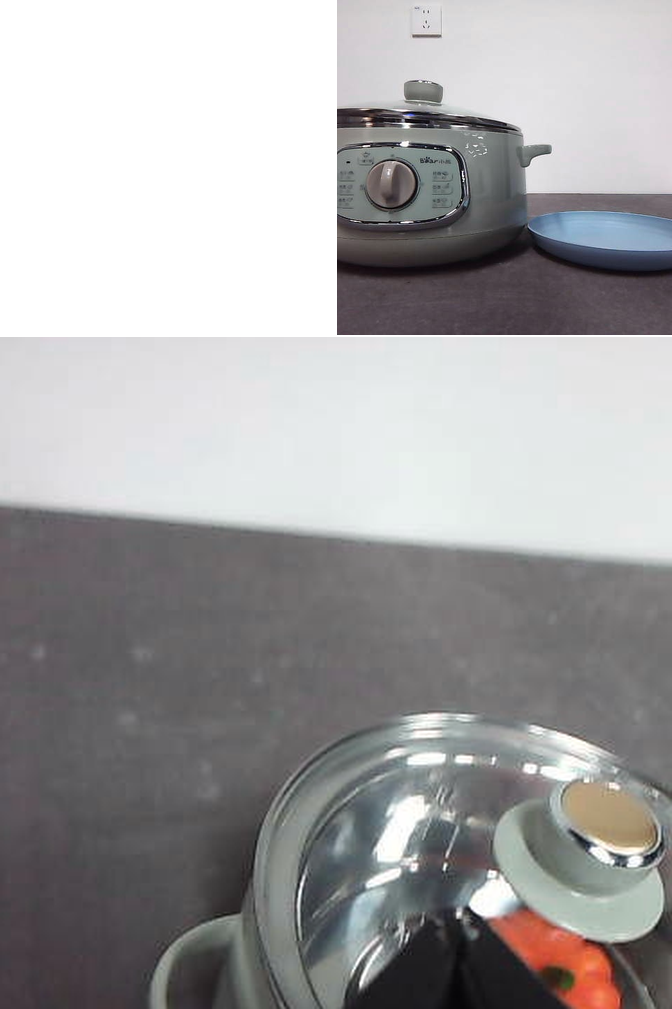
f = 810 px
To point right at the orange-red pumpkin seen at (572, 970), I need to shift 2 inches right and 5 inches down.
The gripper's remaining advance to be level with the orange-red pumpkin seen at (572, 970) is 7 inches.
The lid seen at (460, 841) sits 11 inches from the gripper's fingertips.
